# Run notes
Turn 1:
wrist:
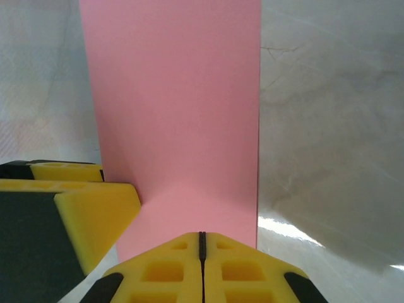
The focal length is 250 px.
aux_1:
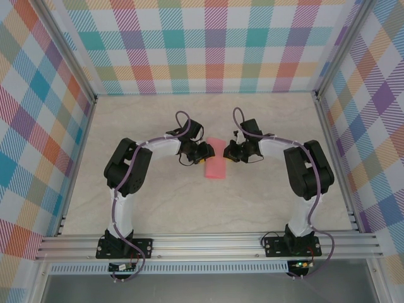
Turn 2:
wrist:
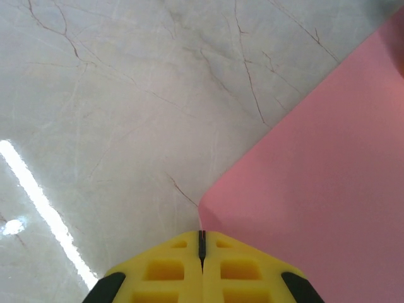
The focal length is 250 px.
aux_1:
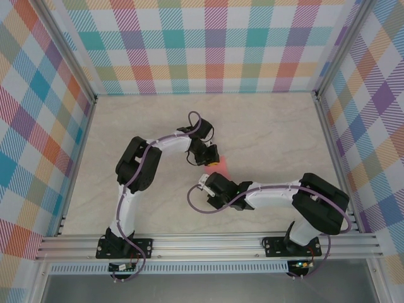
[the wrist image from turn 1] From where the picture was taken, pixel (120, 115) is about 12.2 centimetres away.
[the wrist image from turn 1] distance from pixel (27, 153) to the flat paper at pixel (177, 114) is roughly 28.5 centimetres
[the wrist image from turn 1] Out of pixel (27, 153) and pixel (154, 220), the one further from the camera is pixel (27, 153).
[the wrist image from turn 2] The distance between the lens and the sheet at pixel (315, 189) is 11.1 centimetres.
